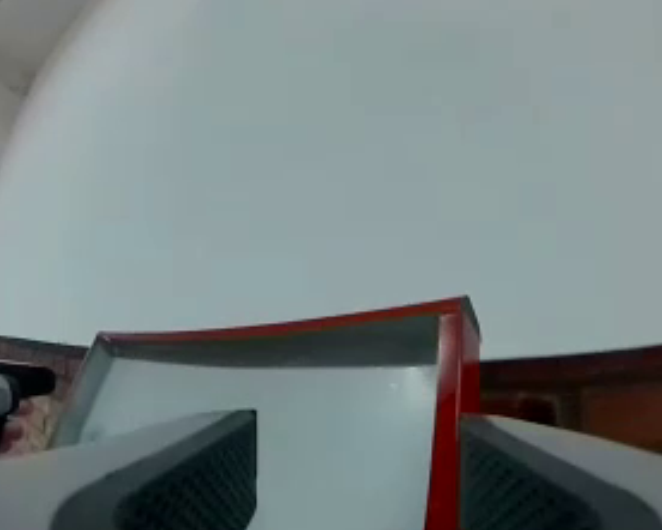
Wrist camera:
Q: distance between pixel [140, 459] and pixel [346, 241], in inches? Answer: approx. 6.7 inches
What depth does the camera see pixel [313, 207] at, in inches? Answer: approx. 9.7 inches
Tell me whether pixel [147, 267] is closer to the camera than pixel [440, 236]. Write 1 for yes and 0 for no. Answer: 0
